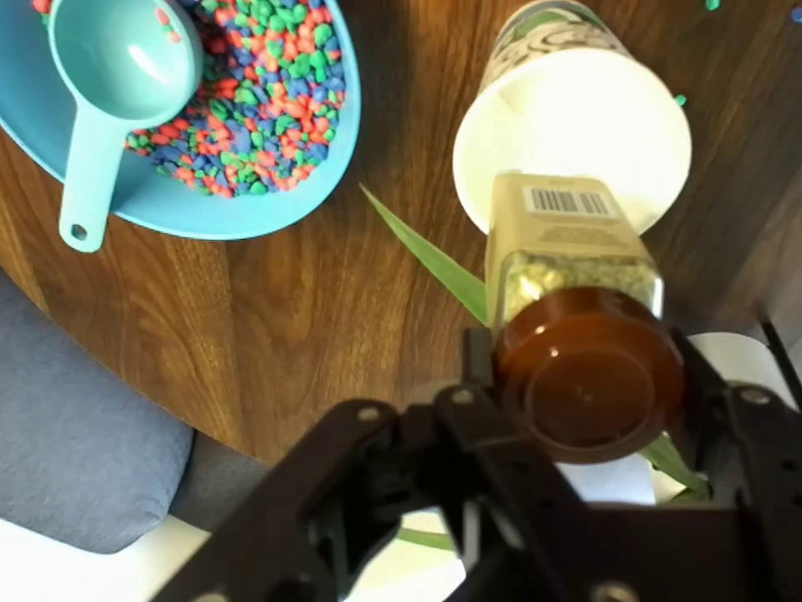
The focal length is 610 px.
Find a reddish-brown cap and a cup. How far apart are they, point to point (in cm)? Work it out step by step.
Reddish-brown cap: pixel (589, 364), depth ~ 13.5 cm
Cup: pixel (574, 114), depth ~ 21.2 cm
Difference across the image ~ 8.0 cm
Depth difference = 21.2 - 13.5 = 7.7 cm
Total distance = sqrt(difference across the image**2 + depth difference**2) = sqrt(8.0**2 + 7.7**2) = 11.1 cm
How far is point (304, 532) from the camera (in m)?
0.087
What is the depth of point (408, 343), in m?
0.469
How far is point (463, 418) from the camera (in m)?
0.117
